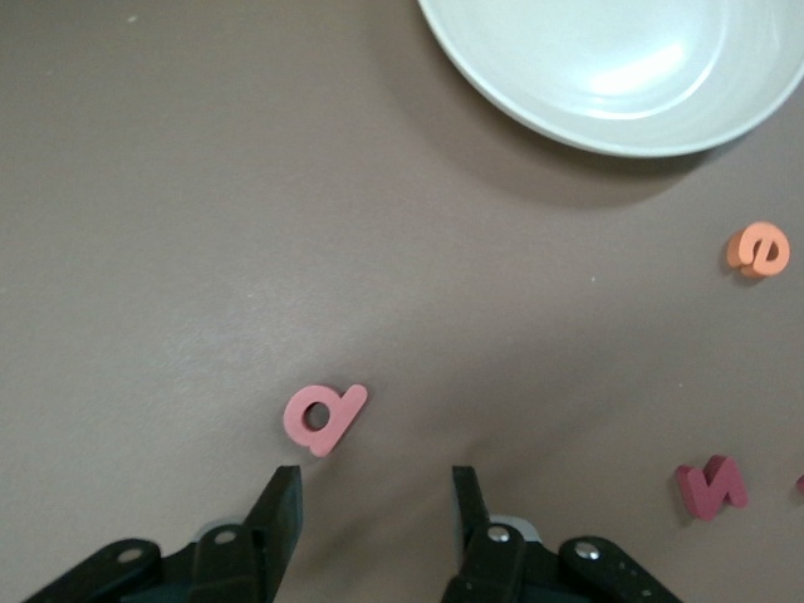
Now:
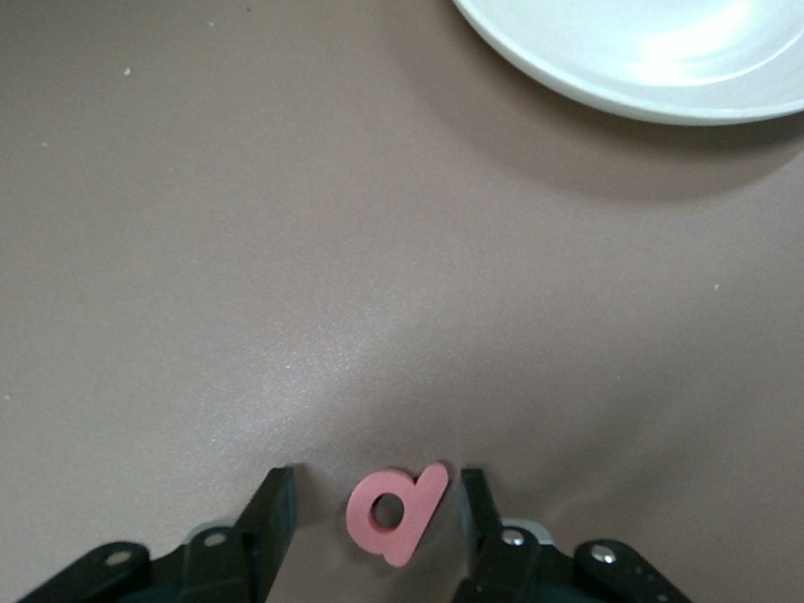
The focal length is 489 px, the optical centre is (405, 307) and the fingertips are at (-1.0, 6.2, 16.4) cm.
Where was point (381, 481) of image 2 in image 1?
[314, 392]
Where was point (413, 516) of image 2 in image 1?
[337, 421]
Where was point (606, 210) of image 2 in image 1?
[521, 207]
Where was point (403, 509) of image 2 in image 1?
[329, 415]
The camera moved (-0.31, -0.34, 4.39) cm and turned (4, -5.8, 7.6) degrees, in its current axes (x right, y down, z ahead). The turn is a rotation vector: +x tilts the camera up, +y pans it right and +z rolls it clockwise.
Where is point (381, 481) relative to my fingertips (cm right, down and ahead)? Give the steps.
In image 1: (314, 392)
Lens distortion: small
Without the rotation = (314, 392) rotated by (-4, 5.8, -7.6) degrees = (378, 434)
Shift in y = 434 - 481 = -47 px
Pixels from centre = 434 - 307 = 127 px
Depth = (focal length * move down - pixels from centre * move ahead) / shift = (489 * (-0.34) - 127 * 4.39) / (-47) = (-166.26 - 557.53) / (-47) = -723.79 / (-47) = 15.4 cm
Right of the camera = (x - centre x) * depth / focal length = (381 - 405) * 15.4 / 489 = -0.8 cm
Down from the camera = (y - centre y) * depth / focal length = (481 - 307) * 15.4 / 489 = 5.5 cm
From the fingertips = (right, down, depth) - fingertips = (-0.8, 5.5, 15.4) - (-1.0, 6.2, 16.4) = (0.2, -0.7, -1.0) cm
If I closed now, would that point be between the fingertips? yes
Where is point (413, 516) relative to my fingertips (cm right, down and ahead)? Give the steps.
In image 1: (337, 421)
Lens distortion: small
Without the rotation = (337, 421) rotated by (-4, 5.8, -7.6) degrees = (404, 461)
Shift in y = 461 - 516 = -55 px
Pixels from centre = 461 - 307 = 154 px
Depth = (focal length * move down - pixels from centre * move ahead) / shift = (489 * (-0.34) - 154 * 4.39) / (-55) = (-166.26 - 676.06) / (-55) = -842.32 / (-55) = 15.3 cm
Right of the camera = (x - centre x) * depth / focal length = (413 - 405) * 15.3 / 489 = 0.3 cm
Down from the camera = (y - centre y) * depth / focal length = (516 - 307) * 15.3 / 489 = 6.5 cm
From the fingertips = (right, down, depth) - fingertips = (0.3, 6.5, 15.3) - (-1.0, 6.2, 16.4) = (1.3, 0.3, -1.1) cm
If I closed now, would that point be between the fingertips? yes
